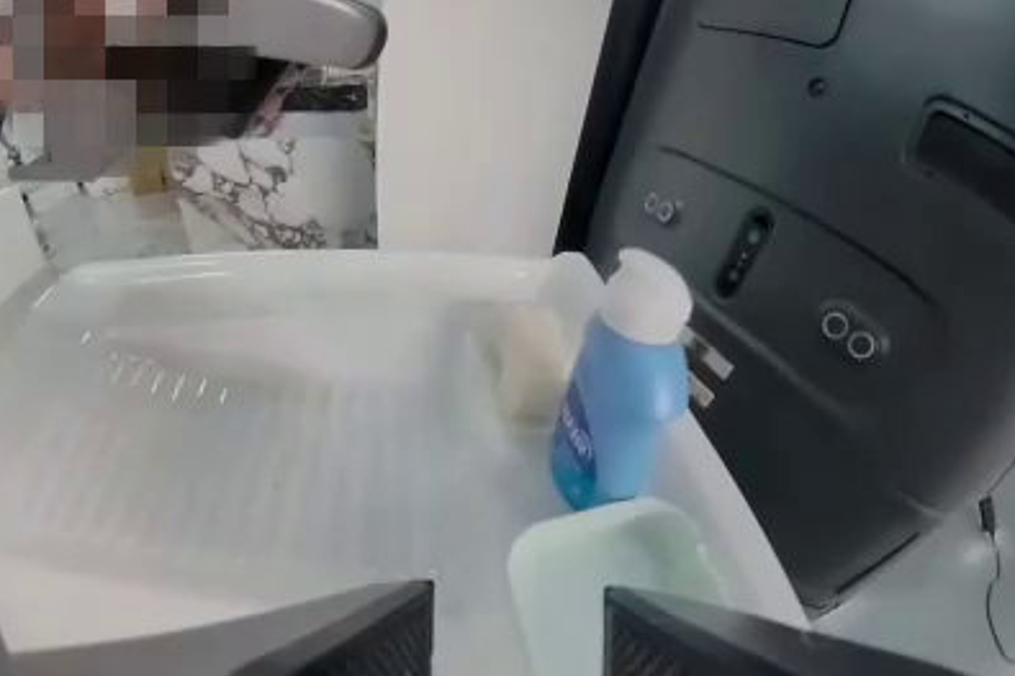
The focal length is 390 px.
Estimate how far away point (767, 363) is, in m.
0.319
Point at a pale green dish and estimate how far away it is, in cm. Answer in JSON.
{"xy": [584, 651], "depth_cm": 13.8}
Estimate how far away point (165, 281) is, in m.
0.222
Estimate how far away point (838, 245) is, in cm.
23.9
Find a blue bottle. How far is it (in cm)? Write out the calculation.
Pixel: (617, 394)
Edge pixels: (574, 369), (687, 404)
Size in pixels = sqrt((687 - 574)^2 + (404 - 369)^2) = 118 px
Actual size: about 4.2 cm
Distance from the camera = focal length * actual size / size in pixels = 390 * 4.2 / 118 = 13.9 cm
